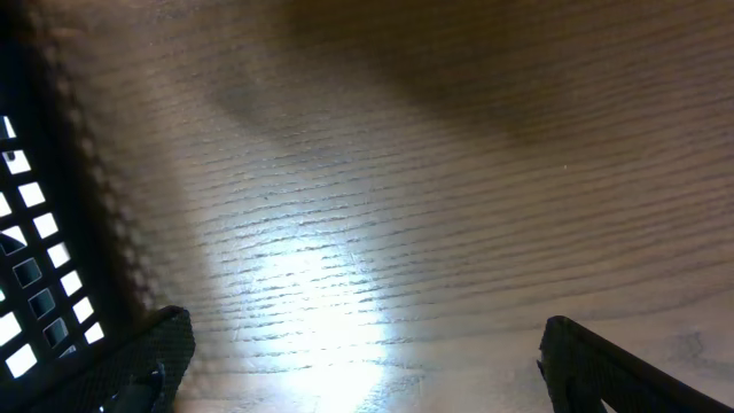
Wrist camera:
is there a black container here
Answer in JSON.
Answer:
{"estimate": true}
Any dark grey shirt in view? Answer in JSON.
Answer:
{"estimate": false}
